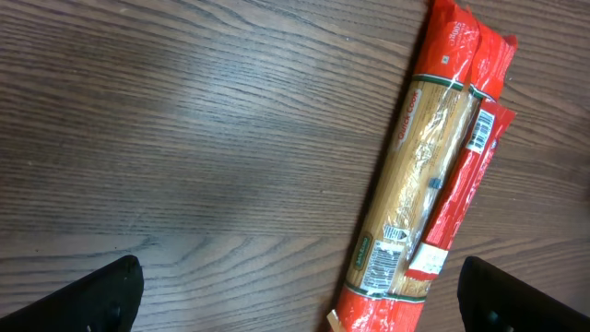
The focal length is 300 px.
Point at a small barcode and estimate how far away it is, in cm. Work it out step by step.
Position in the image: (480, 135)
Endpoints: (474, 150), (488, 112)
Size in pixels = √((488 − 474)² + (150 − 112)²) = 40 px
Physical size ≈ 3.2 cm
Depth = focal length × physical size ÷ size in pixels = 300 × 3.2 ÷ 40 = 24.0 cm
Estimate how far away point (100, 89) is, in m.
0.17
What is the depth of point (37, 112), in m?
0.16
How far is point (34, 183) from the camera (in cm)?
17.1
